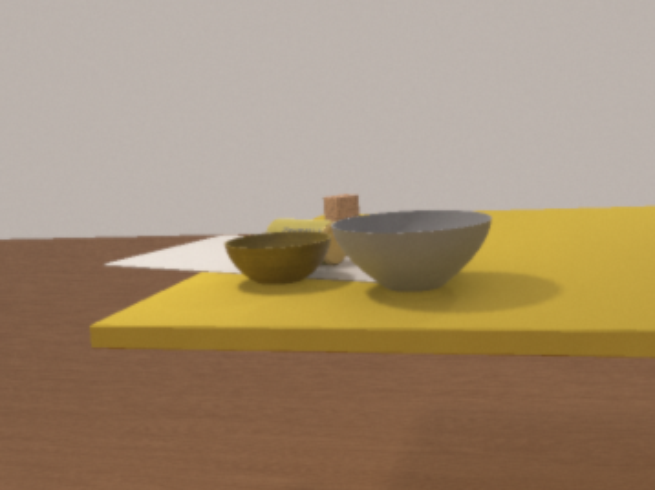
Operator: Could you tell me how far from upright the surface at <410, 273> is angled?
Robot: 45°
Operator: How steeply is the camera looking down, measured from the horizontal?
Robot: 9°
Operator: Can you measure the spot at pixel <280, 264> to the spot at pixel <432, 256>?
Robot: 22 centimetres
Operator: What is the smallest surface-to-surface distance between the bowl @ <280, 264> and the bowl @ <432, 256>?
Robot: 3 centimetres
